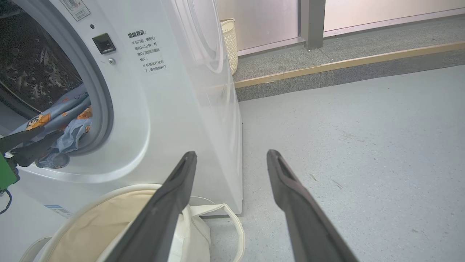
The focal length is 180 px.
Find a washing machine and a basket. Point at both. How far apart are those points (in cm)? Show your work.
Washing machine: at (142, 46), depth ≈ 21.5 cm
Basket: at (228, 28), depth ≈ 82.7 cm
Difference in the image plane ≈ 38.4 cm
Depth difference = 82.7 - 21.5 = 61.2 cm
Straight-line distance = √(difference in the image plane² + depth difference²) = √(38.4² + 61.2²) = 72.2 cm
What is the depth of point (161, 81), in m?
0.244
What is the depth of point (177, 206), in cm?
8.0
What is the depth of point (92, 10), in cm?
20.4
